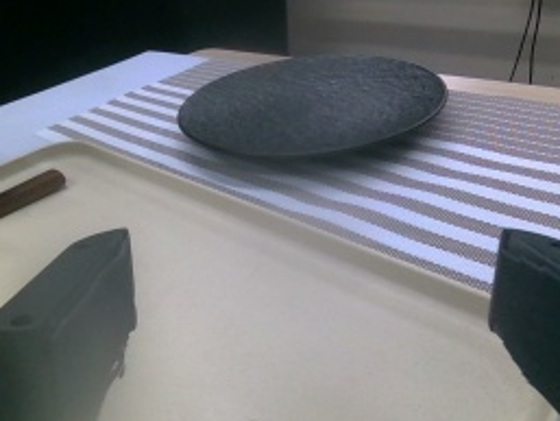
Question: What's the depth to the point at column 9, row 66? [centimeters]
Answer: It's 81.8 centimeters away.

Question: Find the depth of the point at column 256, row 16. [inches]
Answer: The point at column 256, row 16 sits about 51.9 inches away.

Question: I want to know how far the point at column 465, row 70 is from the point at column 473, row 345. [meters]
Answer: About 1.436 meters, straight-line.

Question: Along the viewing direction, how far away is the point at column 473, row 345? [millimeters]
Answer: Looks like 181 millimeters.

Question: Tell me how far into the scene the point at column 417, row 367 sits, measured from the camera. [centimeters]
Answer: 17.6 centimeters or so.

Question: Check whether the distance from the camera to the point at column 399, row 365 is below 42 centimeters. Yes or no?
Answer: yes

